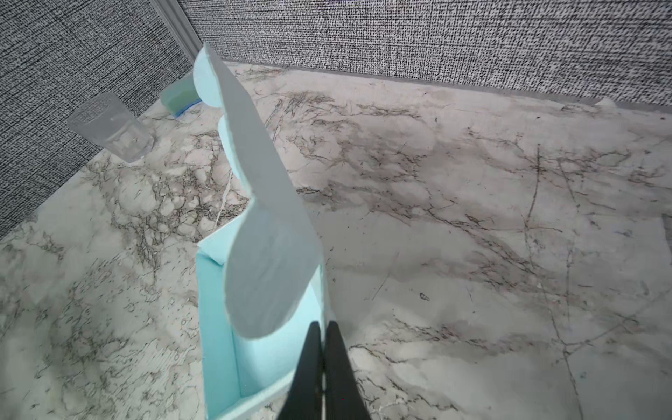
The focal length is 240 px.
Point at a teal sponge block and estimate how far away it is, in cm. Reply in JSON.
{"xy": [178, 97], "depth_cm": 47.1}
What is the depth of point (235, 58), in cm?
60.4
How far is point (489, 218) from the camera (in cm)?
23.6
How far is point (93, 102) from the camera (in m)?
0.40
